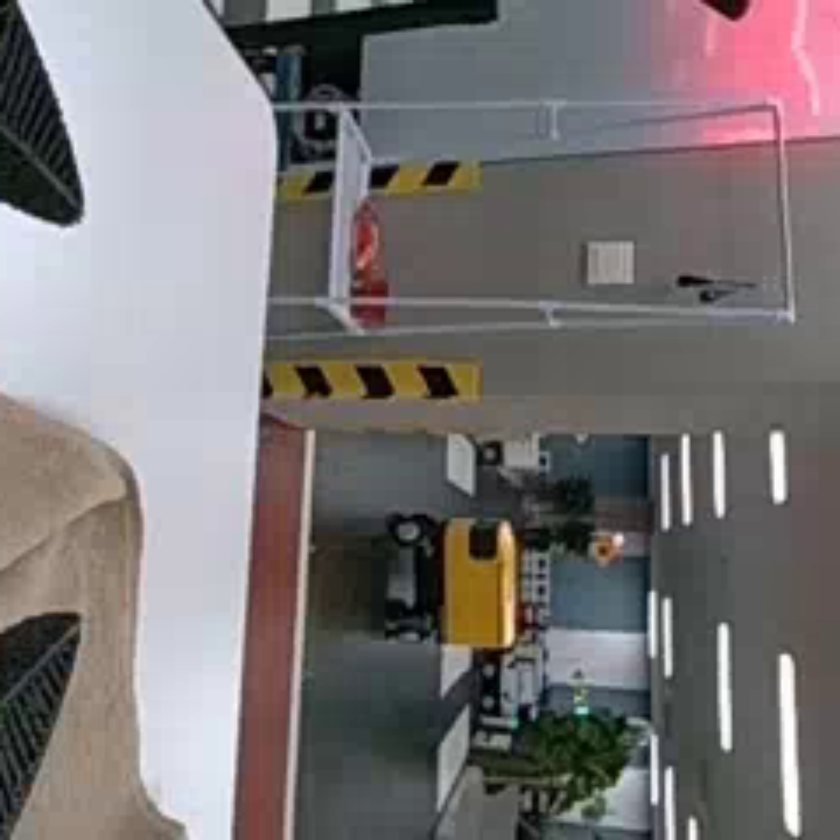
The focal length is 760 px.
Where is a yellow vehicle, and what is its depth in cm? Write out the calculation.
Pixel: (453, 586)
Edges: (450, 641), (455, 518)
Apparent size = √((455 - 450)² + (641 - 518)²) = 123 px
True size ≈ 72.5 cm
Depth = focal length × true size / apparent size = 760 × 72.5 / 123 = 448.0 cm
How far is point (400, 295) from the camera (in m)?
2.27
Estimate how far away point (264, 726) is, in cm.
273.2
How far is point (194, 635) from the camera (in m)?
0.52
